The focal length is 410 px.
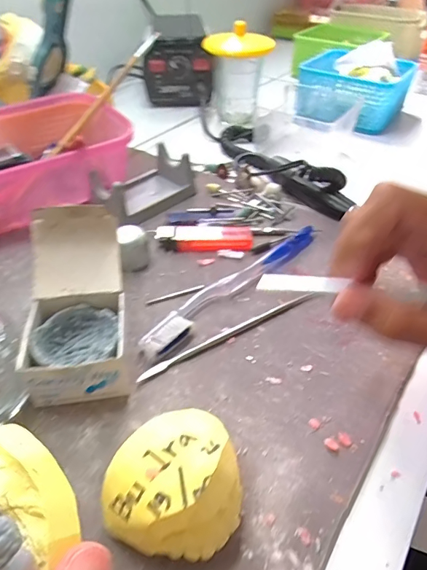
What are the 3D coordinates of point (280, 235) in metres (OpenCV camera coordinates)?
(0.060, -0.044, 0.365)

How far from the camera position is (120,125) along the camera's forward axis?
1.299 feet

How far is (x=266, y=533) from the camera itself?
0.630 ft

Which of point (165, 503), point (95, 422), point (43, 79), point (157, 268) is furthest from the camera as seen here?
point (43, 79)

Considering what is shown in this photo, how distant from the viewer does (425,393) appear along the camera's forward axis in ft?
0.809

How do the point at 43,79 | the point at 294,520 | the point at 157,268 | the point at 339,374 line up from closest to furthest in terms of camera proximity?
1. the point at 294,520
2. the point at 339,374
3. the point at 157,268
4. the point at 43,79

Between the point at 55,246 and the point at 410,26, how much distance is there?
0.778m

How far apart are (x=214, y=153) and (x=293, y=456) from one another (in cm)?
38.9

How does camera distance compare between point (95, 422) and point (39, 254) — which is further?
point (39, 254)

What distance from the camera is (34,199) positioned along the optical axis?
1.259 feet

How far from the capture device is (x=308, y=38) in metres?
0.676

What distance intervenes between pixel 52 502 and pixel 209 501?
0.266 feet

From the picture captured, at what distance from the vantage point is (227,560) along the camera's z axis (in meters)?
0.184

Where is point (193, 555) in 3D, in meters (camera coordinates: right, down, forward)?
(-0.009, 0.116, 0.177)

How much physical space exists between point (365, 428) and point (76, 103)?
0.395 metres

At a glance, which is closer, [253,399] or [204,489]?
[204,489]

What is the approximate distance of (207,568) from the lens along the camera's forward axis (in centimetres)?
18.1

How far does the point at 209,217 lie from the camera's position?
1.288 feet

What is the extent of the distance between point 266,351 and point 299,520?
10.1 cm

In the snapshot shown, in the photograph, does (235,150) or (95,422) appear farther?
(235,150)

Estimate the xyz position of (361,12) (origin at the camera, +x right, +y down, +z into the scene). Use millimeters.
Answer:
(266, -491, 743)

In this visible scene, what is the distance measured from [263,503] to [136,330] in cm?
13.4

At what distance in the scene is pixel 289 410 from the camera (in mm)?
239
